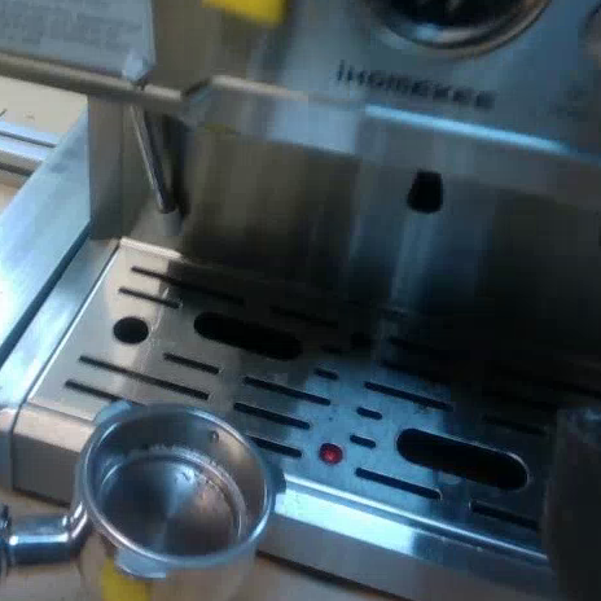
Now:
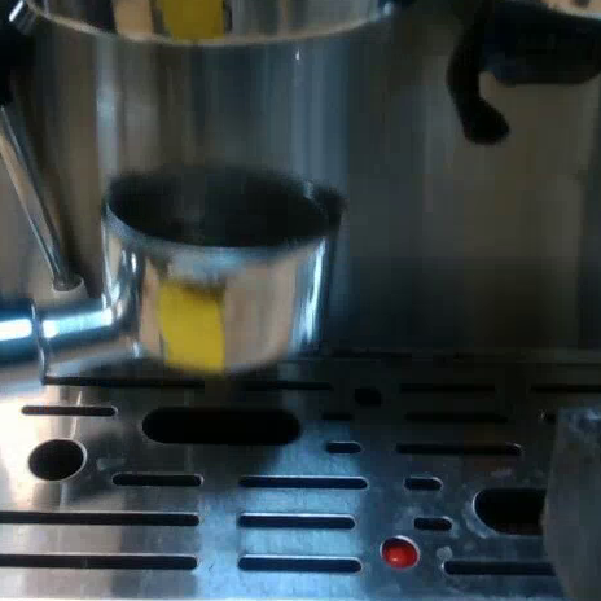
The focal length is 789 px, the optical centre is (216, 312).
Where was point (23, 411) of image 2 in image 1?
[120, 290]
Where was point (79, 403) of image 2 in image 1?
[157, 293]
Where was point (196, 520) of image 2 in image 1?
[207, 397]
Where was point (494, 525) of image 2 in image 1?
[404, 454]
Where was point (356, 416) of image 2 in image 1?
[345, 353]
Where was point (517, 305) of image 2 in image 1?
[496, 300]
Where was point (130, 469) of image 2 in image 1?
[176, 351]
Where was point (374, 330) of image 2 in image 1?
[385, 292]
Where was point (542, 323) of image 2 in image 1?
[514, 318]
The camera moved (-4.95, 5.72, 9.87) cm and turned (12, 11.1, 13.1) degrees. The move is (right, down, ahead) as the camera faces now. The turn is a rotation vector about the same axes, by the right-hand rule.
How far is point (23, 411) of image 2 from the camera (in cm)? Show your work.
Match in image 1: (120, 290)
Lens distortion: small
With the camera's turn undone = (120, 290) rotated by (-12, -11.1, -13.1) degrees = (-27, 501)
Disparity in y = 501 - 411 = 90 px
Pixels from centre = 501 - 312 = 189 px
Depth = (focal length · move down - pixels from centre · move ahead) / disparity = (789 · 5.72 - 189 · 9.87) / 90 = (4513.08 - 1865.43) / 90 = 2647.65 / 90 = 29.4 cm
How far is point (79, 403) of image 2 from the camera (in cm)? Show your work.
Match in image 1: (157, 293)
Lens distortion: small
With the camera's turn undone = (157, 293) rotated by (-12, -11.1, -13.1) degrees = (14, 494)
Disparity in y = 494 - 403 = 91 px
Pixels from centre = 494 - 312 = 182 px
Depth = (focal length · move down - pixels from centre · move ahead) / disparity = (789 · 5.72 - 182 · 9.87) / 91 = (4513.08 - 1796.34) / 91 = 2716.74 / 91 = 29.9 cm
